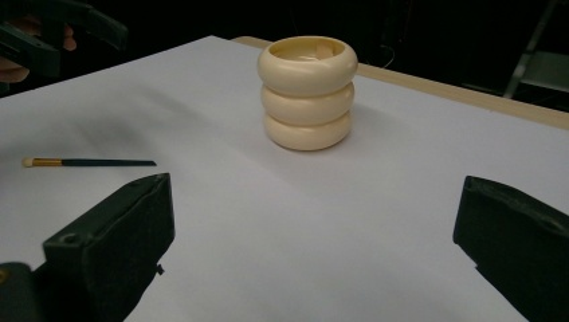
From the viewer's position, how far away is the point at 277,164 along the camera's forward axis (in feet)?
1.016

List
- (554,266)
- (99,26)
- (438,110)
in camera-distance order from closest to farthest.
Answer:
(554,266) → (99,26) → (438,110)

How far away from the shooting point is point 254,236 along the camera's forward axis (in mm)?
239

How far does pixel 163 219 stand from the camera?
7.6 centimetres

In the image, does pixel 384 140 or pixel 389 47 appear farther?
pixel 389 47

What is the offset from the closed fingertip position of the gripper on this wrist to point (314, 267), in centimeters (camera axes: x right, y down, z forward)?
(1.3, 7.2, 10.2)

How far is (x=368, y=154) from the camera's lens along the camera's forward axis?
0.316m

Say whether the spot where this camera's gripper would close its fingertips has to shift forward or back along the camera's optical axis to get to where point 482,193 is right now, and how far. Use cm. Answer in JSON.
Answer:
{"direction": "back", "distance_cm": 3.9}

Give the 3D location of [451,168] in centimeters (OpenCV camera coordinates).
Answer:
(16.7, 0.7, 29.1)

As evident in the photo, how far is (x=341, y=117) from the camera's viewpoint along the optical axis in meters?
0.307

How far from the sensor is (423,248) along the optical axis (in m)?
0.222

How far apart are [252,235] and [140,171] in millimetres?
157

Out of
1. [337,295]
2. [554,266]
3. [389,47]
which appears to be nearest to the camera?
[554,266]

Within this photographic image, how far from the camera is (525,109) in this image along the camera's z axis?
16.13 inches

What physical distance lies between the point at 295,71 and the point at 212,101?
205 mm

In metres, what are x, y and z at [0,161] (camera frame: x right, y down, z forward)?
(-0.332, 0.001, 0.340)

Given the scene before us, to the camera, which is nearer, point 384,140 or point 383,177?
point 383,177

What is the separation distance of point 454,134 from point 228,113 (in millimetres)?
282

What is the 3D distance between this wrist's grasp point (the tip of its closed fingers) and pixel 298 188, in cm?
16.9

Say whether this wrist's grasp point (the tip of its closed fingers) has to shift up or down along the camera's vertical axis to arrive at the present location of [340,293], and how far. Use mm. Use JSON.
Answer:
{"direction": "down", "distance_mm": 84}

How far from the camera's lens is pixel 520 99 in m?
1.491

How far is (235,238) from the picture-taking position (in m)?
0.239

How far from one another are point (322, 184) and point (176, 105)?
26.5 cm

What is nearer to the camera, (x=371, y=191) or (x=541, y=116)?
(x=371, y=191)

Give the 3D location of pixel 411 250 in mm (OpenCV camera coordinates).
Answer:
(97, 68, 222)

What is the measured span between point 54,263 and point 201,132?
326 millimetres

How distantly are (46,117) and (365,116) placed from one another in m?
0.451
